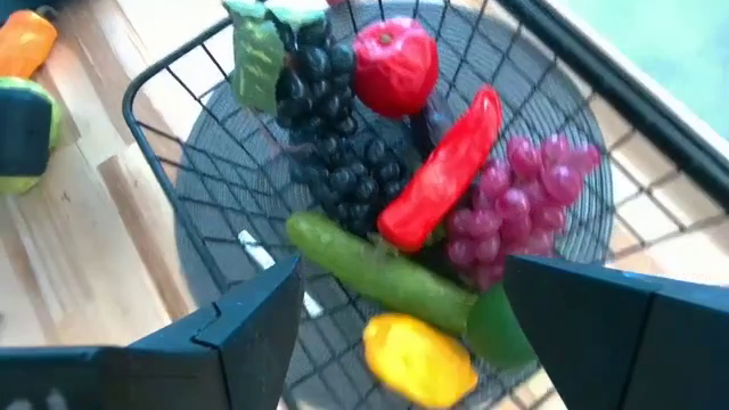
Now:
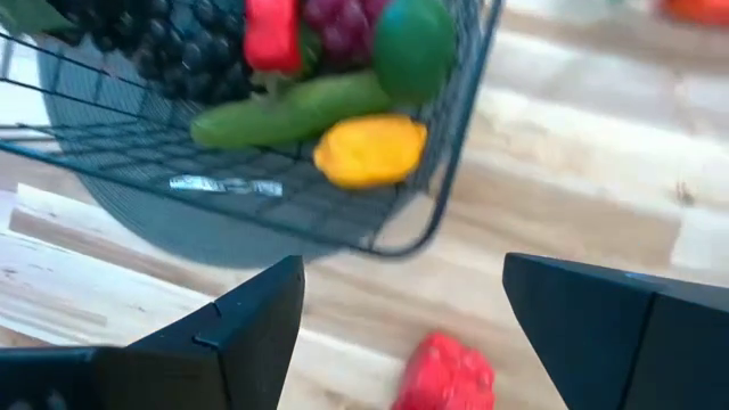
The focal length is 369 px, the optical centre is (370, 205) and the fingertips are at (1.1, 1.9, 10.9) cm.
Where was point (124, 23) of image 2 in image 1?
[311, 122]
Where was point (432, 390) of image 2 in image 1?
out of view
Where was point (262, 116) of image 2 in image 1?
[354, 259]
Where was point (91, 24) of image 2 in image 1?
[288, 114]
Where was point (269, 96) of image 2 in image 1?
[373, 251]
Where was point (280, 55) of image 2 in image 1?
[407, 240]
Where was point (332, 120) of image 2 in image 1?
[404, 307]
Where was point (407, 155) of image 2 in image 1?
[444, 397]
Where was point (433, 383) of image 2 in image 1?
out of view
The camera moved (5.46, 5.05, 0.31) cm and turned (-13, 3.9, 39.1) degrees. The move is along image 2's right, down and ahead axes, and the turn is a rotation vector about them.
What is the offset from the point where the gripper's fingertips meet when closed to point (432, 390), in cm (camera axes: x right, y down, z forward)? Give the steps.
Same point in image 1: out of view, so can't triangulate
Estimated depth ≈ 23.7 cm
Right of the camera = (x - centre x) × depth / focal length = (432 - 370) × 23.7 / 369 = 4.0 cm
Down from the camera = (y - centre y) × depth / focal length = (390 - 205) × 23.7 / 369 = 11.9 cm
Offset = (right, down, depth) - fingertips = (4.0, 11.9, 23.7) - (1.1, 1.9, 10.9) = (2.9, 10.0, 12.8) cm
If I closed now, would that point be between the fingertips? no
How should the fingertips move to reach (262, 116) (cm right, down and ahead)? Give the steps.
Same point in image 1: (354, 259)
Lens distortion: small
Without the rotation = (354, 259) rotated by (13, -3.9, -39.1) degrees = (341, 187)
Parallax in x = 341 - 262 = 79 px
Pixels from centre = 341 - 370 = -29 px
Depth = (focal length × move right - pixels from centre × move ahead) / parallax = (369 × 5.46 - (-29) × 0.31) / 79 = (2014.74 - (-8.99)) / 79 = 2023.73 / 79 = 25.6 cm
Right of the camera = (x - centre x) × depth / focal length = (262 - 370) × 25.6 / 369 = -7.5 cm
Down from the camera = (y - centre y) × depth / focal length = (116 - 205) × 25.6 / 369 = -6.2 cm
Offset = (right, down, depth) - fingertips = (-7.5, -6.2, 25.6) - (1.1, 1.9, 10.9) = (-8.6, -8.1, 14.7) cm
If I closed now, would that point be between the fingertips? no
